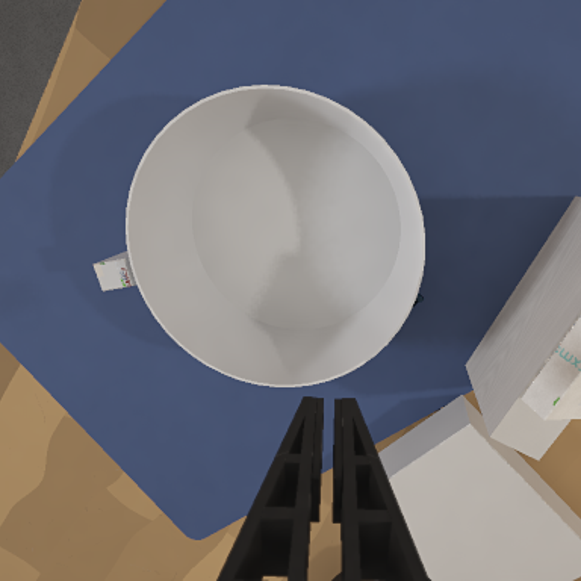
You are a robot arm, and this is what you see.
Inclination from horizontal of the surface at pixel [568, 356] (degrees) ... 53
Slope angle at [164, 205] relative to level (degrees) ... 80
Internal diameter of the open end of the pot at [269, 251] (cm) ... 16.7
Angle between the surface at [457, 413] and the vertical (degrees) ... 1
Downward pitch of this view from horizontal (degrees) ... 68
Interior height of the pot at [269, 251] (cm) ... 6.3
